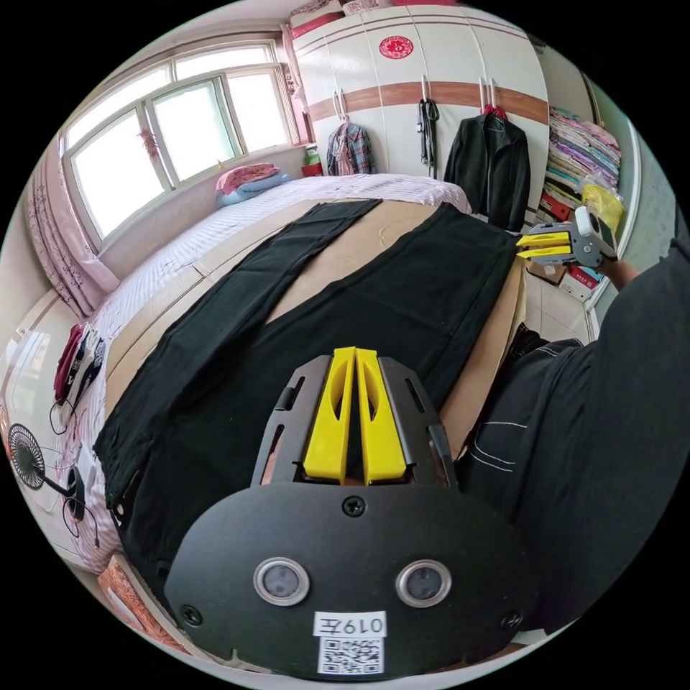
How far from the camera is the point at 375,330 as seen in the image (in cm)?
34.3

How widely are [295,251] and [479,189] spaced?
2.026 metres

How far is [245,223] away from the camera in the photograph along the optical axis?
1087 millimetres

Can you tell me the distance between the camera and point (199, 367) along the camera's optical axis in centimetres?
31.5

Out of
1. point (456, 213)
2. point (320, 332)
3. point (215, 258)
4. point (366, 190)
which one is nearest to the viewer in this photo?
point (320, 332)

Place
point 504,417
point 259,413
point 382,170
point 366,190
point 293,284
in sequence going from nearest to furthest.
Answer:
point 504,417, point 259,413, point 293,284, point 366,190, point 382,170

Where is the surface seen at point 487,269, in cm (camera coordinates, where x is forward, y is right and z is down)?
(39.3, 33.3, -19.0)

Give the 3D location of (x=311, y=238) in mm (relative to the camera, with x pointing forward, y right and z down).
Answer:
(609, -121, -369)

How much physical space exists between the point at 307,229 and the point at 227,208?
2.037m

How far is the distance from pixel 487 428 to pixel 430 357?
0.136 meters

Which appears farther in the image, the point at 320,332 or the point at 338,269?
the point at 338,269

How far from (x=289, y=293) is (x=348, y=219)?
1.452ft

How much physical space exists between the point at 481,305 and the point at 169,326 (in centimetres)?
81.2

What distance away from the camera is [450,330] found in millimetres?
320

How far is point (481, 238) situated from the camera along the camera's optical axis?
483 mm

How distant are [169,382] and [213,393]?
0.496 feet

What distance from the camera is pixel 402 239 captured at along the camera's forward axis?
1.657 feet

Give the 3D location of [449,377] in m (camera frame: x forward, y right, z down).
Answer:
(0.278, 0.151, 0.041)

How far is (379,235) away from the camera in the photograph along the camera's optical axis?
561mm

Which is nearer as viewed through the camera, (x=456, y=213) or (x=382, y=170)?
(x=456, y=213)

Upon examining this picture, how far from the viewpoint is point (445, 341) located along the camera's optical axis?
1.020 feet

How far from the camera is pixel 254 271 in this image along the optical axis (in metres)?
0.546

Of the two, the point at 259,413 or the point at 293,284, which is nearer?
the point at 259,413
